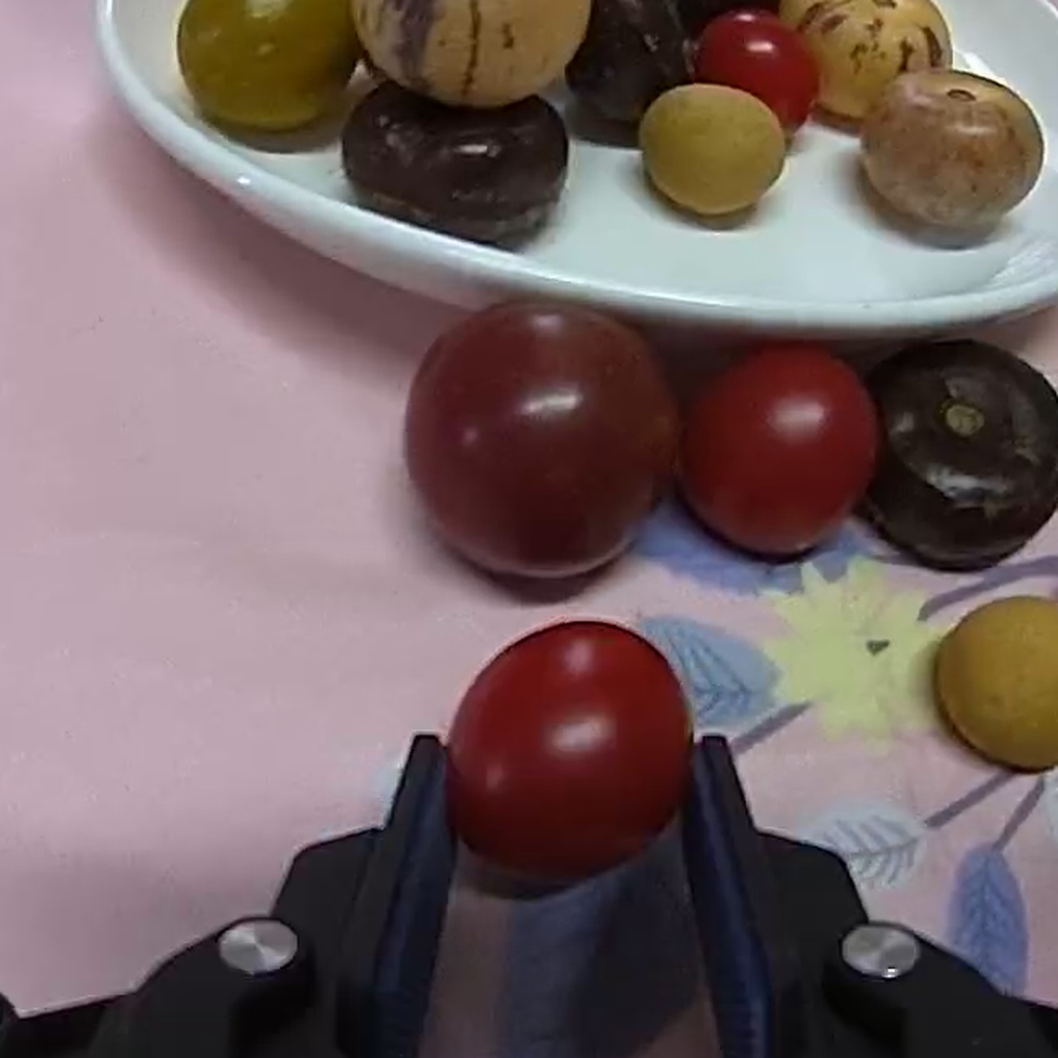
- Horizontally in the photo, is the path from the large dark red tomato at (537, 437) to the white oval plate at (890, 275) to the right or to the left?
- Right
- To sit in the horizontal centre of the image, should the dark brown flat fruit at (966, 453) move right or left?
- Left
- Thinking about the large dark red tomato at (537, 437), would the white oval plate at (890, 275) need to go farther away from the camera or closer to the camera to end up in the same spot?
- Closer
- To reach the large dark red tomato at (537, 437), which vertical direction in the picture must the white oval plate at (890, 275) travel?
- Down
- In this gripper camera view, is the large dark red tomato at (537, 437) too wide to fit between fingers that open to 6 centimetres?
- No
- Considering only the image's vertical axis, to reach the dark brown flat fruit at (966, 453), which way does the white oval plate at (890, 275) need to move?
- Down
